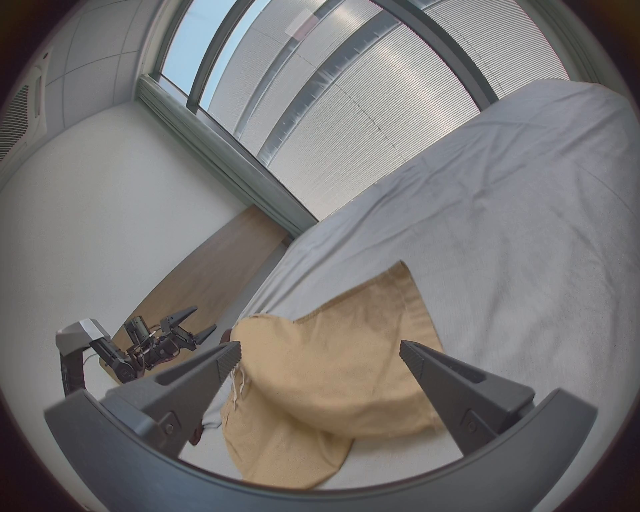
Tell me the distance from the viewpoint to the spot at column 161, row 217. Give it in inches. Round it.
35 inches
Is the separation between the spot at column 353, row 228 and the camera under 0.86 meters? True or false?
true
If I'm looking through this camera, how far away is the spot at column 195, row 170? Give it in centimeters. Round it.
119 centimeters
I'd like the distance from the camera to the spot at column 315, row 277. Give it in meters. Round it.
0.53 meters
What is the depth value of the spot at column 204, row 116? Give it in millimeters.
1087 millimeters
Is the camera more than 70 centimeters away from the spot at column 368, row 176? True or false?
true
